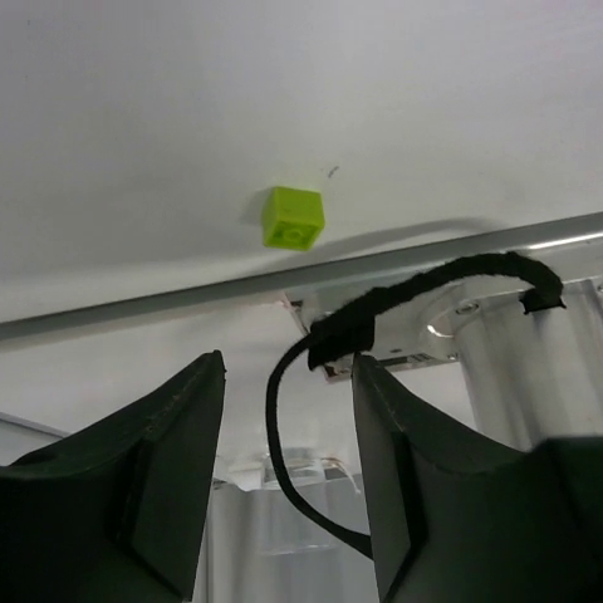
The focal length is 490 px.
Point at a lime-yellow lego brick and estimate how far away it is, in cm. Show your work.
Position in the image: (294, 222)
Edges: (262, 215), (325, 223)
Span in pixels = √((325 − 262)² + (223 − 215)²) = 64 px
Real span ≈ 2.0 cm
Depth = focal length × real span ÷ span in pixels = 490 × 2.0 ÷ 64 = 15.3 cm
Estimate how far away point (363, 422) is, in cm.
12.9
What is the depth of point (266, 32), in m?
0.10
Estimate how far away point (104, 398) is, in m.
0.30
